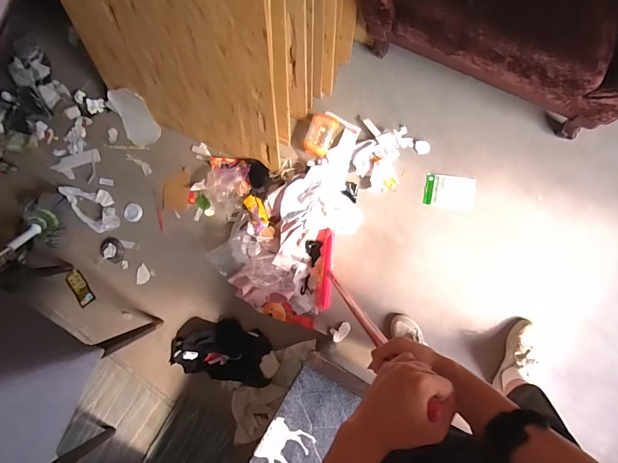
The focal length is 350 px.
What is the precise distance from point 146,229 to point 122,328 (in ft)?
1.523

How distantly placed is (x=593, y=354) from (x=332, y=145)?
1253mm

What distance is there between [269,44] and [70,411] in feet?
4.268

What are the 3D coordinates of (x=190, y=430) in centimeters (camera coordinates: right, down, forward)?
(-51.0, 86.4, 155.2)

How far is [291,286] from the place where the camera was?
1361mm

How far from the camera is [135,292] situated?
5.464 ft

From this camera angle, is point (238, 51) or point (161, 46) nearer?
point (238, 51)

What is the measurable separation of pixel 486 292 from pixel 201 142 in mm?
1337

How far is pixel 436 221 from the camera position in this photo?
134.4 centimetres

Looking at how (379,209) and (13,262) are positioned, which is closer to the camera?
(379,209)

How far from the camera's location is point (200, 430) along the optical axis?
154.4 centimetres

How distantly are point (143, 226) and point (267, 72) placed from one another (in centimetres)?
99.6

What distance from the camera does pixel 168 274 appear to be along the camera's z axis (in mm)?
1643

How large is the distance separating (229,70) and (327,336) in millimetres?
1026

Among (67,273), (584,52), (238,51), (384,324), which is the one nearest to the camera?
(584,52)

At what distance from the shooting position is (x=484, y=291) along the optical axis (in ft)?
4.301

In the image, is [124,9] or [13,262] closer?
[124,9]

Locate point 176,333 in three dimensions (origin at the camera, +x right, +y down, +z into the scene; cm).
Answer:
(-58.2, 45.4, 159.0)

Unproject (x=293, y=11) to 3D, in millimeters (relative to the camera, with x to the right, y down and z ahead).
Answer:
(-45, -658, 1048)

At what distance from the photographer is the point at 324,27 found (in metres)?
1.161

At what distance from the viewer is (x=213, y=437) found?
1.520 m

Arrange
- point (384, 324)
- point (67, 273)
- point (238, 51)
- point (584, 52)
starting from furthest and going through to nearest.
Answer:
point (67, 273), point (384, 324), point (238, 51), point (584, 52)

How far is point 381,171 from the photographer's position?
135.1cm
